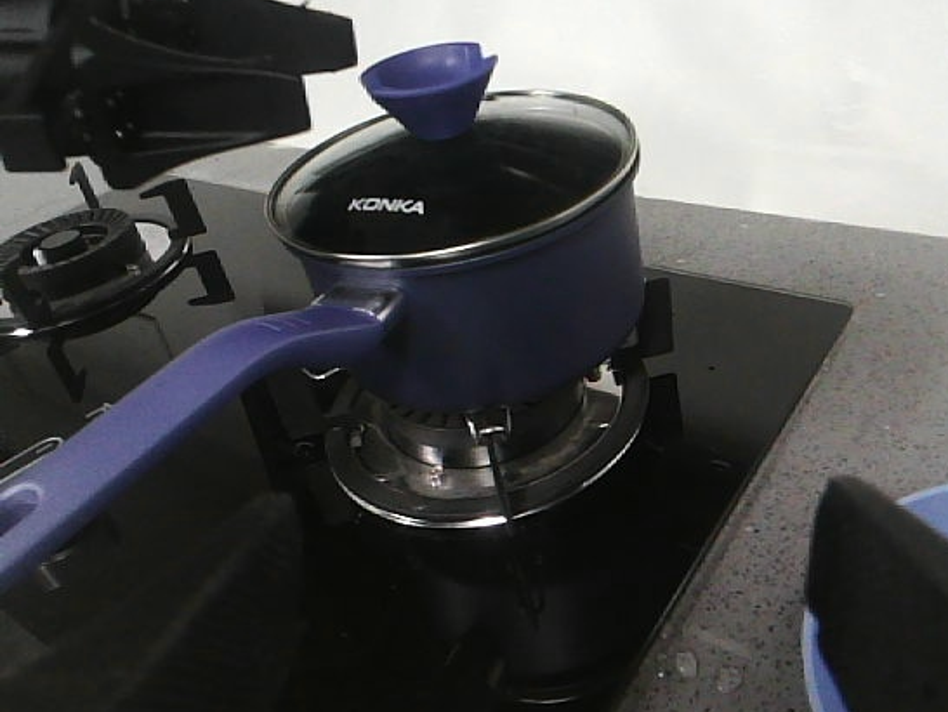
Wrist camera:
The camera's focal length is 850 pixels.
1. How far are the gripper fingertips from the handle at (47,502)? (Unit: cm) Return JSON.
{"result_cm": 18.3}
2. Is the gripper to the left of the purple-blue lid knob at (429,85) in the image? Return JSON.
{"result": false}
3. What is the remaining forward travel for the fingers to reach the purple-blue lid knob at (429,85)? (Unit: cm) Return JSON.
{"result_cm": 31.2}
